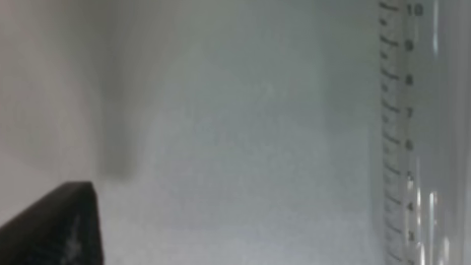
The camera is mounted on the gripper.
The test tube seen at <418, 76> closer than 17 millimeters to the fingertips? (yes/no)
no

